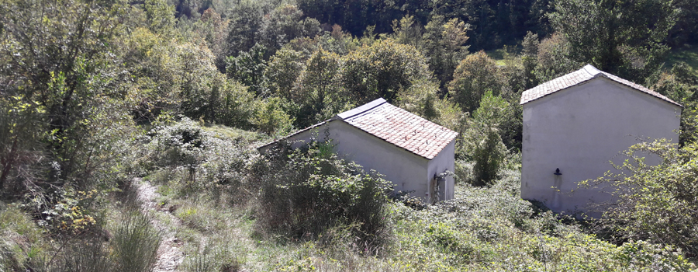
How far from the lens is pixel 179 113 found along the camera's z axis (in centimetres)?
1980

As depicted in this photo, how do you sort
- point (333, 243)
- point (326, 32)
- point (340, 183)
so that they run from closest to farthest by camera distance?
point (333, 243) → point (340, 183) → point (326, 32)

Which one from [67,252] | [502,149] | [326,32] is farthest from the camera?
[326,32]

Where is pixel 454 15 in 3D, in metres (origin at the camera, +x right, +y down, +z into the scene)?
(16.05, -18.17, 59.38)

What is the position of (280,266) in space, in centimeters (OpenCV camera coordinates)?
(-94, 178, 536)

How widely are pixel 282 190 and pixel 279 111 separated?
15.2 m

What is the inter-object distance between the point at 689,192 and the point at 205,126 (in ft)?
60.0

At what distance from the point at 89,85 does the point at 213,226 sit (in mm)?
3237

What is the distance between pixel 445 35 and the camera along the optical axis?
45.5m

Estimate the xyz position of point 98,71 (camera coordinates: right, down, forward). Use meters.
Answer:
(-4.44, -1.15, 6.93)

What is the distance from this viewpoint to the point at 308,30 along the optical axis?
173 ft

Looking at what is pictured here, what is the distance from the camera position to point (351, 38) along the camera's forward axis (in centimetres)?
5597

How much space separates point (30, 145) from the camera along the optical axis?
5738 mm

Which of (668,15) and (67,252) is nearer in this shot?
(67,252)

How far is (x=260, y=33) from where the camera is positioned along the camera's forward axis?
43.3m

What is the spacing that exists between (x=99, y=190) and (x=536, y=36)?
48.6 m

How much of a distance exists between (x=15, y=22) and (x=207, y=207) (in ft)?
16.1

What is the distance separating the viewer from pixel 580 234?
873 cm

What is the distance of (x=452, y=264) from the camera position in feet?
19.7

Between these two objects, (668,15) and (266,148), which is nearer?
(266,148)

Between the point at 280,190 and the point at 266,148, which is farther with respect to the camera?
the point at 266,148

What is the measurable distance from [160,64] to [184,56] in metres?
1.33

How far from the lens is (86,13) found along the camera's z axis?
696 centimetres
